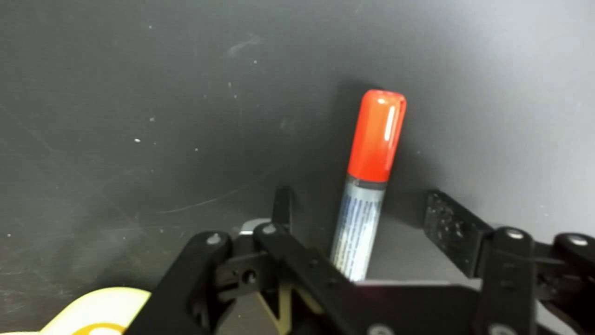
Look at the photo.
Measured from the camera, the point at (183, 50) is 14.7 cm away.
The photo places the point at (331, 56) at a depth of 14.4 cm.
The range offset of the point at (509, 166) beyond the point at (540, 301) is 3.7 cm.
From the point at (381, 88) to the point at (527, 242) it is 8.0 cm.
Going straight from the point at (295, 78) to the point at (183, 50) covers 5.0 cm.
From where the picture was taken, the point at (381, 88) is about 14.7 cm away.
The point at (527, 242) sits 12.0 cm from the camera.
